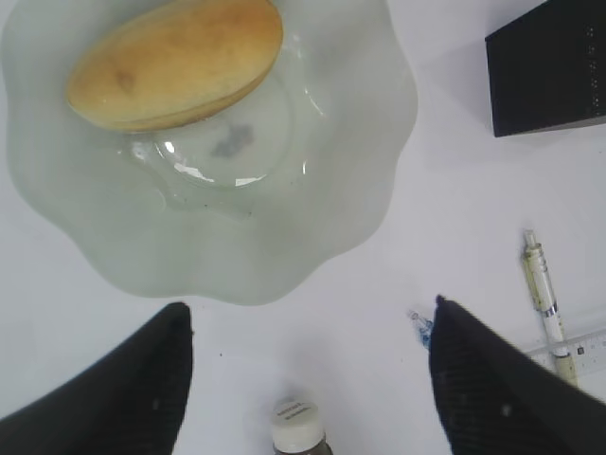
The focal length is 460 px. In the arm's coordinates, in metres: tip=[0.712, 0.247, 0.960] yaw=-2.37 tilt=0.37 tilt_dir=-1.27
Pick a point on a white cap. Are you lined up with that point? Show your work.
White cap: at (297, 430)
Spot straight below the gripper: (261, 250)
Gap right in the picture ≈ 0.021 m
Gap up in the picture ≈ -0.104 m
Picture right, in the arm's axes = (cos(yaw), sin(yaw)) = (cos(-2.37), sin(-2.37)) = (-0.717, -0.697)
Picture up, in the arm's axes = (-sin(yaw), cos(yaw)) = (0.697, -0.717)
Move = gap right × picture right + gap up × picture up = 0.021 × (-0.717, -0.697) + (-0.104) × (0.697, -0.717) = (-0.088, 0.060) m
Goal = tip + move = (0.712, 0.247) + (-0.088, 0.060) = (0.624, 0.307) m
Distance to move = √((-0.088)² + 0.060²) = 0.107 m
Lined up (within 0.02 m)? 0.107 ≥ 0.02, so no
